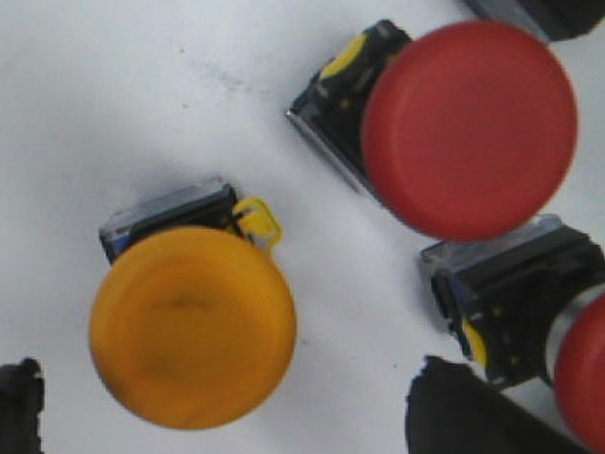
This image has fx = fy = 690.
From the viewpoint of this photo, the yellow button is 12.5 cm away.
The yellow button is roughly 3.8 cm across.
